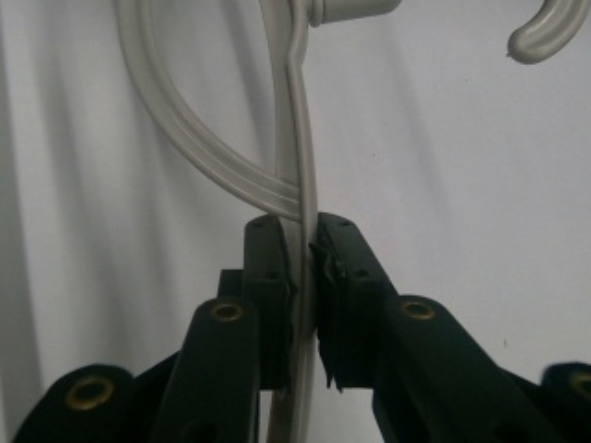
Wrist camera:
Input: does the hook located at (x=547, y=28) sit further than 6 cm away from the lens
Not visible? Then just say "N/A".
Output: Yep.
Input: Checking: how far is point (x=100, y=357) from my camera right now?
Output: It's about 12.6 cm away.
Input: Say which is more distant from the camera: point (x=133, y=283) or point (x=301, y=259).
Output: That's point (x=133, y=283).
